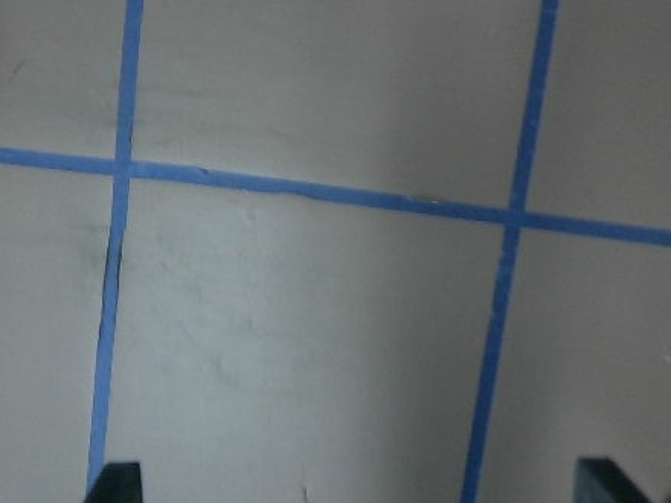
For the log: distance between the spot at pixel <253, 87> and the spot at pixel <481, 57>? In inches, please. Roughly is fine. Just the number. 5
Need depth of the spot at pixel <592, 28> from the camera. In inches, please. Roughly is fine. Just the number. 16
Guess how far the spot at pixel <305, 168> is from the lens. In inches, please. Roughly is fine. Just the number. 17
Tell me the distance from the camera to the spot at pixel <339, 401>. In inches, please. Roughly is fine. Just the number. 18
